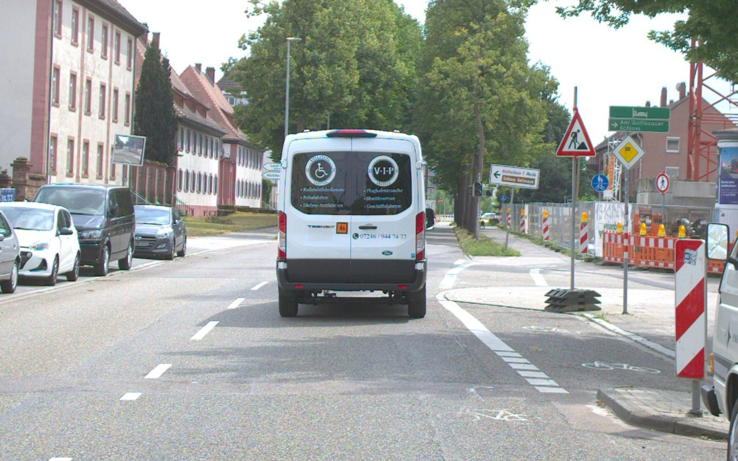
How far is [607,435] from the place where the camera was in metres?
11.4

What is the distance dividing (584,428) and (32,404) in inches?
163

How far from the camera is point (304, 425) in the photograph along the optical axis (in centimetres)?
1165

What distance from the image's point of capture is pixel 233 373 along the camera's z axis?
1501cm

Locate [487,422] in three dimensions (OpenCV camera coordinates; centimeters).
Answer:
(85, 136, 1183)

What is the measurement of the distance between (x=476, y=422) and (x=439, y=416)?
0.39 metres

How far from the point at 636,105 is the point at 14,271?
1018cm

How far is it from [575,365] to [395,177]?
518 centimetres

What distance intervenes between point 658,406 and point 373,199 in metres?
8.95

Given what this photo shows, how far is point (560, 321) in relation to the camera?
2326cm

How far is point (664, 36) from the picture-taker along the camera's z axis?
22.1m

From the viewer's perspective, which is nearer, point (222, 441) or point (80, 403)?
point (222, 441)

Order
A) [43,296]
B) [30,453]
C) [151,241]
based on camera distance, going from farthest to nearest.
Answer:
[151,241] → [43,296] → [30,453]

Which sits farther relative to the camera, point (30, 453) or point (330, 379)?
point (330, 379)

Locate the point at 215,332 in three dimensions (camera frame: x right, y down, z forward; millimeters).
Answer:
(-1811, 1203, 19527)

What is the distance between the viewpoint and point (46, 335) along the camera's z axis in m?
18.8

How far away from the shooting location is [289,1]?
78.3m

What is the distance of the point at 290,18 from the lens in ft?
252

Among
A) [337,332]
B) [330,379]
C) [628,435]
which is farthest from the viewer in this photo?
[337,332]

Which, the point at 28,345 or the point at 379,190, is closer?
the point at 28,345

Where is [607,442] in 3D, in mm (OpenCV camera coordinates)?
(1629, 1438, 11278)

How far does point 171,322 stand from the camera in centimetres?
2122

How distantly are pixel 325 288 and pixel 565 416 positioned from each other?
882cm
